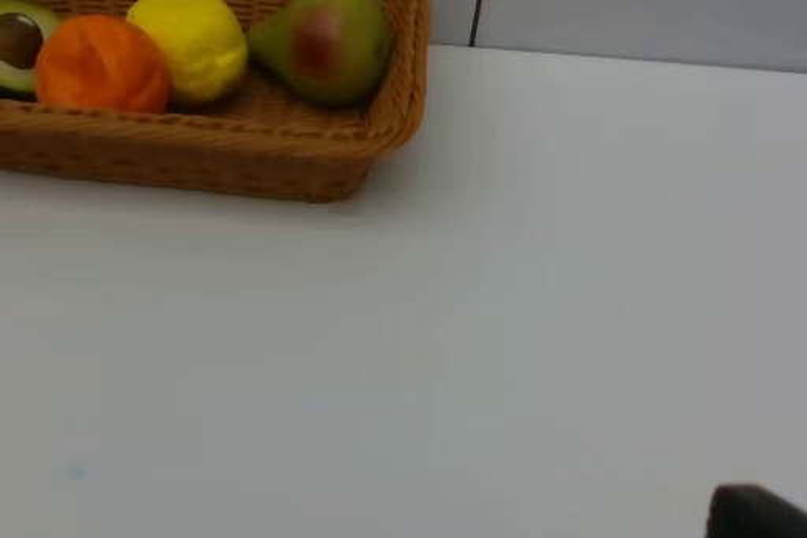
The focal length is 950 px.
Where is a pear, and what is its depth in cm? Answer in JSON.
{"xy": [328, 44], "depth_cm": 54.3}
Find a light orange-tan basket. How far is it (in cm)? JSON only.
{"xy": [265, 144], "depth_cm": 47.1}
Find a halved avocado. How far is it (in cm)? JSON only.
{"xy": [3, 33], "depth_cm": 53.9}
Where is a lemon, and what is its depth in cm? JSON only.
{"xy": [199, 37], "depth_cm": 54.8}
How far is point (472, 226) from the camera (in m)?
0.523
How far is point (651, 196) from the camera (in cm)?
54.2
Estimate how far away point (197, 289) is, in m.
0.485
